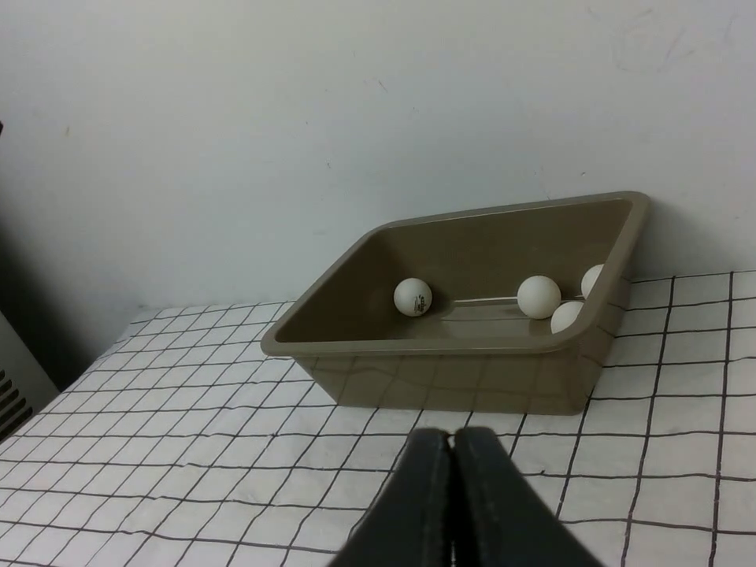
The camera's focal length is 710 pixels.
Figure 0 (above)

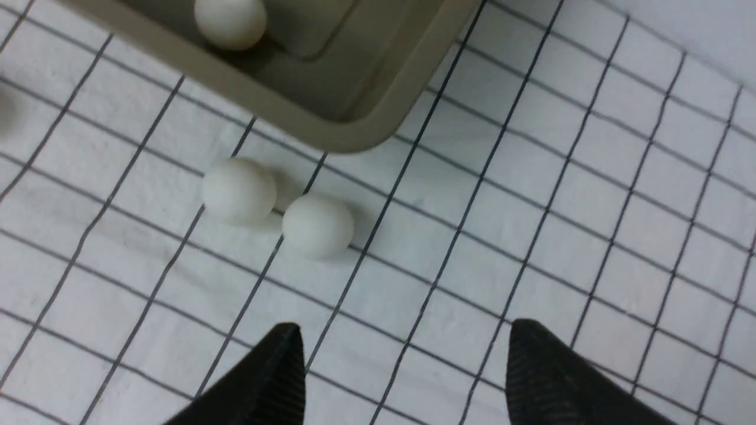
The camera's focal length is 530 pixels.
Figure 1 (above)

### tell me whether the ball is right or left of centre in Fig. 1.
Left

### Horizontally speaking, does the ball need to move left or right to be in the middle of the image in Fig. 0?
Left

